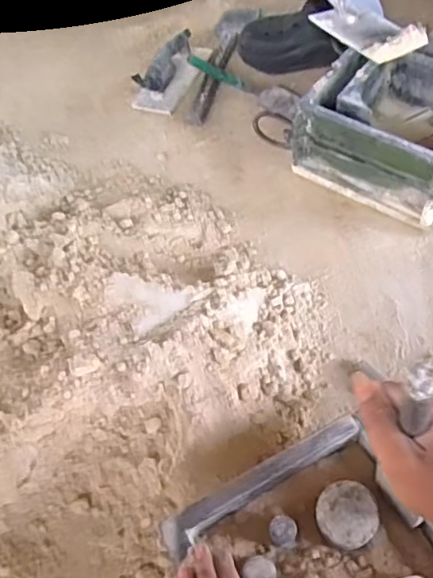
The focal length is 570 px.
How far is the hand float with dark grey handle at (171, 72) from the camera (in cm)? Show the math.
Edges: (197, 47), (138, 110)
Physical span ~ 15.7 cm
Span in the image = sqrt((197 - 138)**2 + (110 - 47)**2) = 86 px
Depth = focal length * physical span / span in the image = 570 * 15.7 / 86 = 104.1 cm
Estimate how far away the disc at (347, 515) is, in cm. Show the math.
Edges: (347, 480), (347, 551)
Physical span ~ 6.9 cm
Span in the image = 551 - 480 = 71 px
Depth = focal length * physical span / span in the image = 570 * 6.9 / 71 = 55.4 cm
